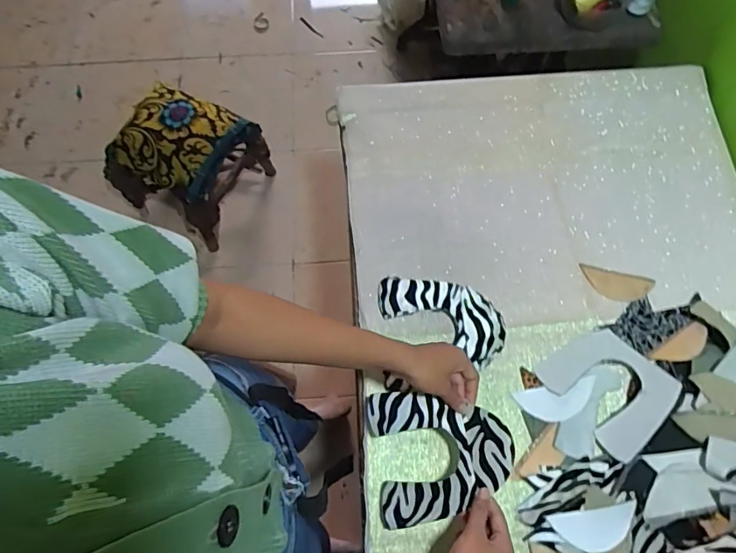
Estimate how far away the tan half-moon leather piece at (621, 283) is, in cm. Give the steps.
Endpoints: (579, 267), (655, 284)
Physical size ≈ 11.3 cm
Size in the image = √((655 - 579)² + (284 - 267)²) = 78 px
Focal length ≈ 500 px
Depth = focal length × physical size / size in the image = 500 × 11.3 / 78 = 72.4 cm
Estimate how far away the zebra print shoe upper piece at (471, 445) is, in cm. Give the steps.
Endpoints: (370, 434), (511, 434)
Physical size ≈ 16.8 cm
Size in the image = 511 - 370 = 141 px
Depth = focal length × physical size / size in the image = 500 × 16.8 / 141 = 59.6 cm
